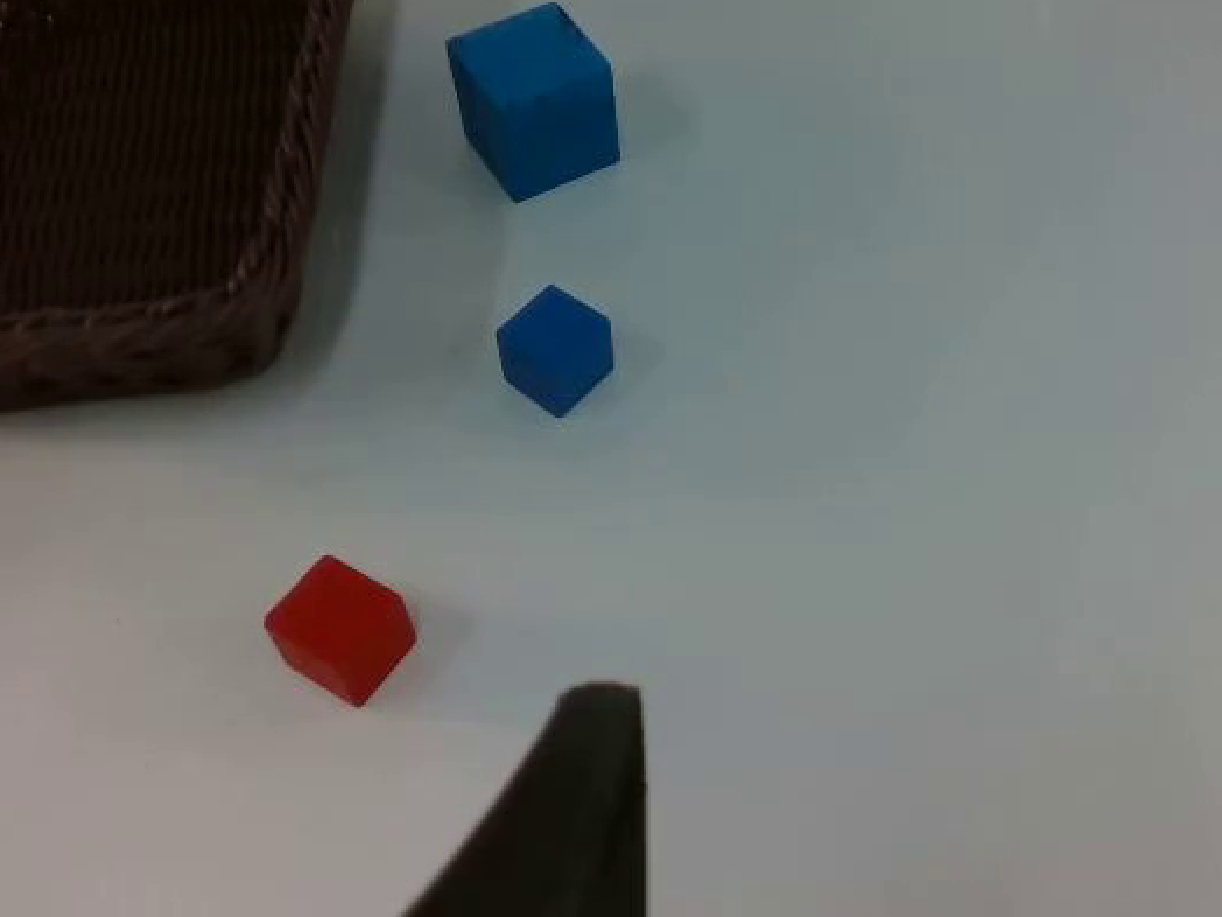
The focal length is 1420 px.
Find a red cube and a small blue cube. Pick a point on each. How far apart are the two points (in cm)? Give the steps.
Red cube: at (339, 626), depth ≈ 41.4 cm
Small blue cube: at (558, 351), depth ≈ 48.2 cm
Gap across the image ≈ 10.0 cm
Depth gap = 48.2 − 41.4 = 6.8 cm
Distance = √(gap across the image² + depth gap²) = √(10.0² + 6.8²) = 12.1 cm
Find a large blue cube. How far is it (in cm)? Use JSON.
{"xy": [532, 101], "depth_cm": 53.5}
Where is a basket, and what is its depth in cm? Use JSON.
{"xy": [145, 101], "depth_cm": 60.6}
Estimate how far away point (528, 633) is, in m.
0.442
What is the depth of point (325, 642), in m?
0.411
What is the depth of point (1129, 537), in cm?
45.7
